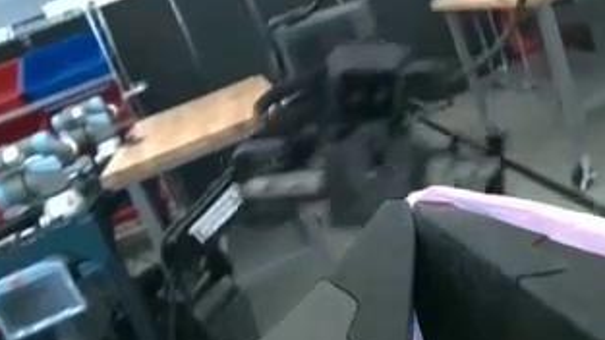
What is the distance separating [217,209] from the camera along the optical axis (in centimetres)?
62.9

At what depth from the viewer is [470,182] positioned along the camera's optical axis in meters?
0.419

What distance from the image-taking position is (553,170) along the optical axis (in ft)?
10.984

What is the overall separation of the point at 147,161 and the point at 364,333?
250.5 centimetres

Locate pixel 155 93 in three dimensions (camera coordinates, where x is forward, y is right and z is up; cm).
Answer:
(492.3, -113.4, 60.2)

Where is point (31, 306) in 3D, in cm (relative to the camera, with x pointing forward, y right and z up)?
(246.2, -100.7, -50.4)

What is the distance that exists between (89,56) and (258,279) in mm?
2518

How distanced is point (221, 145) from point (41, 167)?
27.36 inches

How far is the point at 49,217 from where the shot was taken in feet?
8.162

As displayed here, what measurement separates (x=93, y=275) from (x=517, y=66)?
332.6 centimetres

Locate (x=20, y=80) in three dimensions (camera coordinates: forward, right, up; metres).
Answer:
(4.439, -1.952, 0.633)

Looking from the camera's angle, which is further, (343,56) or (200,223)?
(200,223)

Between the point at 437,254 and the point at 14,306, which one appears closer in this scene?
the point at 437,254

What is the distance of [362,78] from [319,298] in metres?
0.360

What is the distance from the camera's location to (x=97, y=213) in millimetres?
2523

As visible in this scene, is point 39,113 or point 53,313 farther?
point 39,113

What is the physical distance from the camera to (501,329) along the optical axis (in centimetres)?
6.4

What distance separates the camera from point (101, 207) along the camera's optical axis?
2593 mm

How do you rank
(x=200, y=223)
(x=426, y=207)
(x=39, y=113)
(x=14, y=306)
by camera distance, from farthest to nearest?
(x=39, y=113)
(x=14, y=306)
(x=200, y=223)
(x=426, y=207)

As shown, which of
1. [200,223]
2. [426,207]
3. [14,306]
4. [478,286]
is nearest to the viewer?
[478,286]

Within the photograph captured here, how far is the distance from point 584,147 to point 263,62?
271.4 cm

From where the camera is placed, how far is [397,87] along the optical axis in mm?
415

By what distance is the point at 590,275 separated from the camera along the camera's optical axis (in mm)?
63
